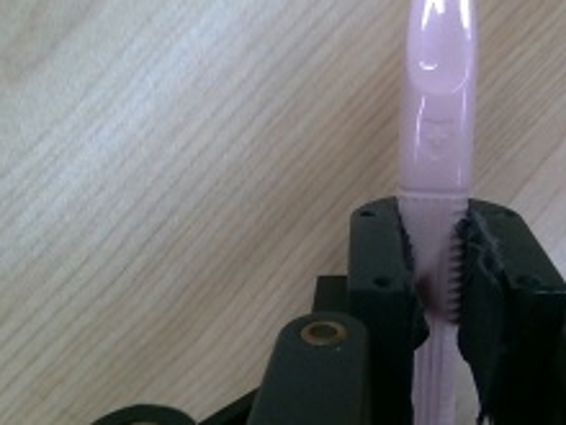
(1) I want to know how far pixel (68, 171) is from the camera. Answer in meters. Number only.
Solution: 0.129
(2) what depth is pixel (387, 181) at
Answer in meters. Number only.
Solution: 0.125
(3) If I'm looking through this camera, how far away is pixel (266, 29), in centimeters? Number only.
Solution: 12.1
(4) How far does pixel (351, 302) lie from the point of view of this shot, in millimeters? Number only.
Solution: 77
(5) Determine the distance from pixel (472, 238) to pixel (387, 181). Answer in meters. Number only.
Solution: 0.037
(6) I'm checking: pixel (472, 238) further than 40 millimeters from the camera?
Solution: Yes.
